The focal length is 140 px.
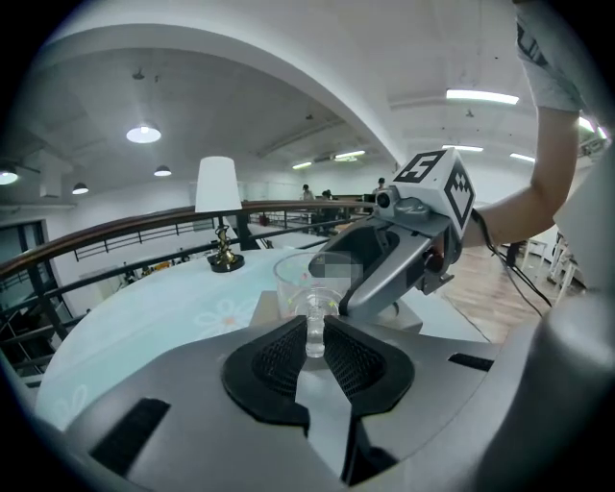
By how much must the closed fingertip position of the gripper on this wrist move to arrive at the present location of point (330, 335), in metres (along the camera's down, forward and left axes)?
(0.011, -0.018, -0.005)

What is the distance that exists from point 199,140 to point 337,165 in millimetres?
4900

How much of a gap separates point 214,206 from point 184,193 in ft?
17.125

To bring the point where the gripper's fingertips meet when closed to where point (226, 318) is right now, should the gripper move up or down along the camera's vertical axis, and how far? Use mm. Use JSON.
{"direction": "down", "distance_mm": 97}

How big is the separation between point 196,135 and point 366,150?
5230 millimetres

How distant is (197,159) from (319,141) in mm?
3939

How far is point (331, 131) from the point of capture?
3.522 meters

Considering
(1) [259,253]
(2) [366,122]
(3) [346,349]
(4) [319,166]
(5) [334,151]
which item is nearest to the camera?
(3) [346,349]

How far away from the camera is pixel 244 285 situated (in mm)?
375

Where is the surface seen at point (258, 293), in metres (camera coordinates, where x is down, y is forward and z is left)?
(0.123, 0.344, 0.134)

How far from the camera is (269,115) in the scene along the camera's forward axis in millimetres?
2748

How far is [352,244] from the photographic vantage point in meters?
0.180

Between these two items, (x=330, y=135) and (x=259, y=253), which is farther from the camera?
(x=330, y=135)

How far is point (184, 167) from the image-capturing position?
3.314 metres

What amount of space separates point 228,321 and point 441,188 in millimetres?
367

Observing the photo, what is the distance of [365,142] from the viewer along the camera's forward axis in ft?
13.305

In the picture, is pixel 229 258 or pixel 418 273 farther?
pixel 229 258

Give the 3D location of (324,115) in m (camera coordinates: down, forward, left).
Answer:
(-3.111, 2.828, -0.306)

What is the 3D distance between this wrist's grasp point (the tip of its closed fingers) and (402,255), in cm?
7.7

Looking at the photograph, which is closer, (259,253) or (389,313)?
(389,313)

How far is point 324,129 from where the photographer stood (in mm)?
3427

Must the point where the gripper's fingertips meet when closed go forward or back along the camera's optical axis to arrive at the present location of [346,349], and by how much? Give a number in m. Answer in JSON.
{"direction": "back", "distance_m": 0.035}

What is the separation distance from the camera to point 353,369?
0.224 ft

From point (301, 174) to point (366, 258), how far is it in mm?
6820

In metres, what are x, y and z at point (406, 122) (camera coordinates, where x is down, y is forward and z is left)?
(-2.878, 2.447, -2.239)

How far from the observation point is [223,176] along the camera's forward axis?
0.388m

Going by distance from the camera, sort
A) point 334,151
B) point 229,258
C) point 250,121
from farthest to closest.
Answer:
point 334,151 > point 250,121 > point 229,258
